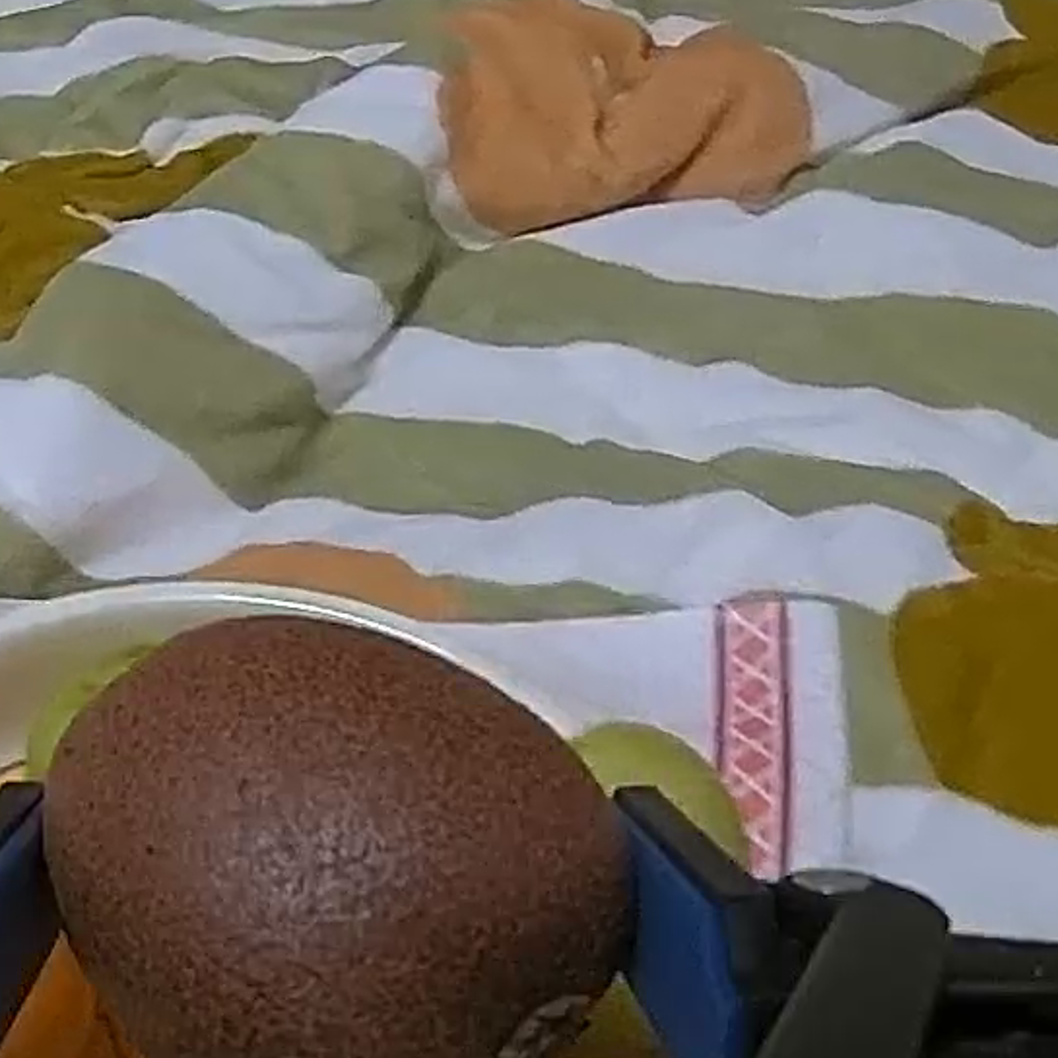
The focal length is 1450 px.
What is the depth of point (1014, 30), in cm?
85.5
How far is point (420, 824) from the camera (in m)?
0.11
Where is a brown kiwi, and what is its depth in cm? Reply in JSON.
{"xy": [338, 884], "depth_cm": 11.1}
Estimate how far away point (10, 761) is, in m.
0.31
